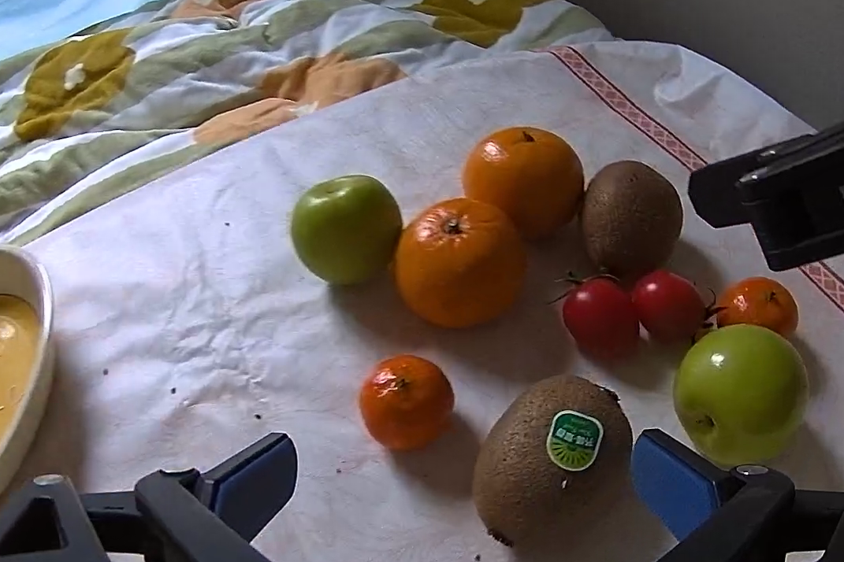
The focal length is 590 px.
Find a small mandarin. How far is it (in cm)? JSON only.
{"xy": [405, 400], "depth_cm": 21.4}
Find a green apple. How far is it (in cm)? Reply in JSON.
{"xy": [741, 393], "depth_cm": 19.3}
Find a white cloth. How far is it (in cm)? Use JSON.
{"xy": [176, 312], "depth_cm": 27.8}
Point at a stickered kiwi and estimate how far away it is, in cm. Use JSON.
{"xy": [551, 458], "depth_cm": 18.7}
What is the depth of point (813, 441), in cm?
22.1
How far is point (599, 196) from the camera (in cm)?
26.6
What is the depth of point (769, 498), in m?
0.09
